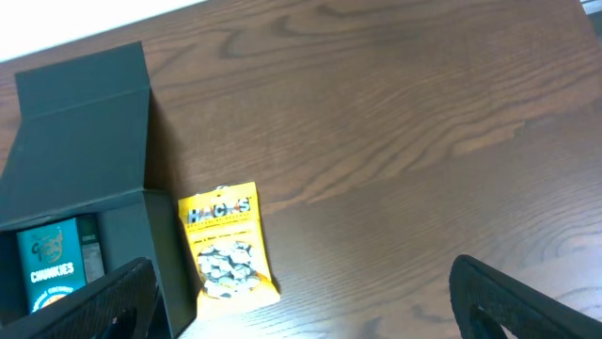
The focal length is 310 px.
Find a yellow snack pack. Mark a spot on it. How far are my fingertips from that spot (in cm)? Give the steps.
Where the fingertips would meet: pixel (297, 280), depth ≈ 9.5 cm
Yellow snack pack: pixel (218, 213), depth ≈ 42.7 cm
Ahead = object depth - fingertip depth = 42.7 - 9.5 = 33.2 cm
Right of the fingertips ≈ -11.1 cm
Down from the fingertips ≈ 2.9 cm
Distance = √(ahead² + right² + down²) = √(33.2² + (-11.1)² + 2.9²) = 35.1 cm
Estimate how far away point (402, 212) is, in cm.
43.9
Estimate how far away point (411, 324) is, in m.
0.42
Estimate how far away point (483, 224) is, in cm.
43.5
